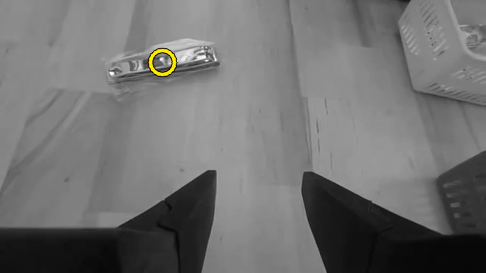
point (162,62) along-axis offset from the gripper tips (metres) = 0.087
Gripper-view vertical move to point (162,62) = up
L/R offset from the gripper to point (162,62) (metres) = 0.067 to the left
